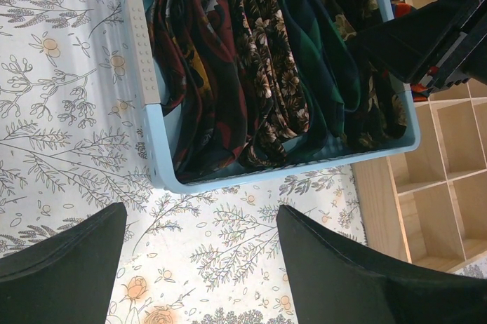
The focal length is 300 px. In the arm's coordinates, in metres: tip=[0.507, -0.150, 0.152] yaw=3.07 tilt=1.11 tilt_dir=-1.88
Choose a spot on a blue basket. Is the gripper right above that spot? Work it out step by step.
Blue basket: pixel (245, 179)
Going straight down, the gripper lands at: (138, 217)
Error right in the picture ≈ 0.060 m
Error up in the picture ≈ 0.027 m
Picture right, in the arm's axes = (cos(yaw), sin(yaw)) = (cos(3.07), sin(3.07)) = (-0.997, 0.072)
Picture up, in the arm's axes = (-sin(yaw), cos(yaw)) = (-0.072, -0.997)
Move = error right × picture right + error up × picture up = 0.060 × (-0.997, 0.072) + 0.027 × (-0.072, -0.997) = (-0.062, -0.023) m
Goal = tip + move = (0.507, -0.150) + (-0.062, -0.023) = (0.445, -0.173) m
Distance to move = √((-0.062)² + (-0.023)²) = 0.066 m
Lined up (within 0.02 m)? 0.066 ≥ 0.02, so no
